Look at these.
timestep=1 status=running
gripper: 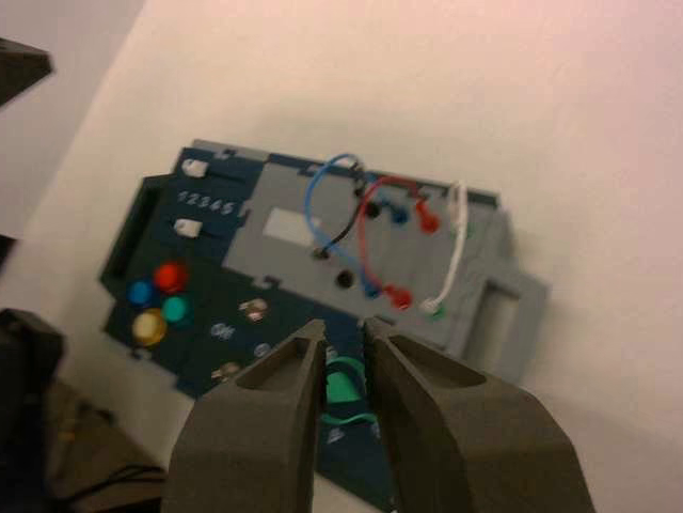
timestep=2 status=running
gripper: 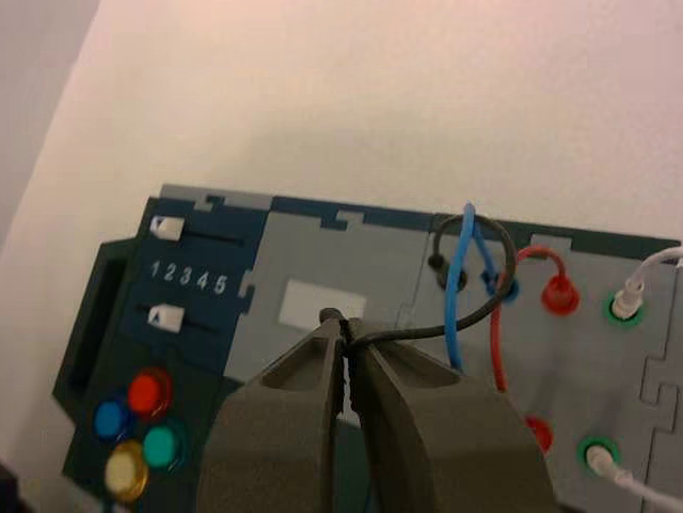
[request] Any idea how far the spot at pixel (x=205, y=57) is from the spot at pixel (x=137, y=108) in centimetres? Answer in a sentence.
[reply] As the crow flies, the spot at pixel (x=205, y=57) to the spot at pixel (x=137, y=108) is 10.2 cm.
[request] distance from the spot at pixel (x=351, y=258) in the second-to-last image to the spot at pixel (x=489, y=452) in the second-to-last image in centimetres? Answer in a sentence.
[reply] Measured point to point, the spot at pixel (x=351, y=258) in the second-to-last image and the spot at pixel (x=489, y=452) in the second-to-last image are 27.4 cm apart.
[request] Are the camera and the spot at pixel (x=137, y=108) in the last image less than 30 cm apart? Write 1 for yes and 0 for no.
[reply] 0
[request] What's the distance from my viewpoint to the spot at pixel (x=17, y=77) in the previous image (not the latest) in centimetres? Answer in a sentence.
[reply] The scene depth at the spot at pixel (x=17, y=77) in the previous image (not the latest) is 25.4 cm.
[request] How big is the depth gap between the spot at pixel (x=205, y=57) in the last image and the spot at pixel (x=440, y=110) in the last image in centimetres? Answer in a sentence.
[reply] Along the depth axis, the spot at pixel (x=205, y=57) in the last image lies beyond the spot at pixel (x=440, y=110) in the last image by 13.3 cm.
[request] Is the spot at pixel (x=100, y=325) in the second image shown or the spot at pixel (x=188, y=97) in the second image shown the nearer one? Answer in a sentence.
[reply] Of the spot at pixel (x=100, y=325) in the second image shown and the spot at pixel (x=188, y=97) in the second image shown, nearest the camera position is the spot at pixel (x=100, y=325) in the second image shown.
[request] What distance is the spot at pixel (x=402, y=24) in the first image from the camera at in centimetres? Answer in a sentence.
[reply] The range from the camera to the spot at pixel (x=402, y=24) in the first image is 49.7 cm.
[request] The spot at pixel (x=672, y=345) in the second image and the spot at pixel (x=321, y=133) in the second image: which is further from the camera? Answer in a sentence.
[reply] Of the spot at pixel (x=672, y=345) in the second image and the spot at pixel (x=321, y=133) in the second image, the one farther from the camera is the spot at pixel (x=321, y=133) in the second image.
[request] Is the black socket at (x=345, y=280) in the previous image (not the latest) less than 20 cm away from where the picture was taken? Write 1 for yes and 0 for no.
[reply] 0
